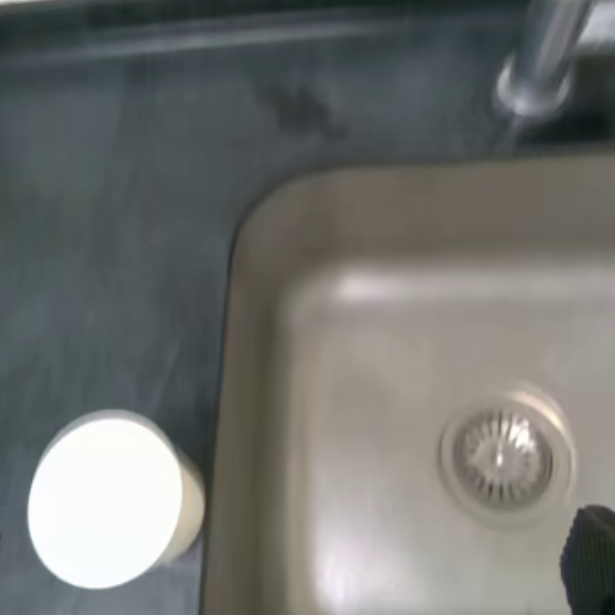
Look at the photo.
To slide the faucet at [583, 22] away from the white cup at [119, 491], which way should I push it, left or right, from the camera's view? right
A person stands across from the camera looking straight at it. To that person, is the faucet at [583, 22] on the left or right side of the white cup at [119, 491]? left
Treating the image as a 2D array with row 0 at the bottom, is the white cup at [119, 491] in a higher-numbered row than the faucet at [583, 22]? no
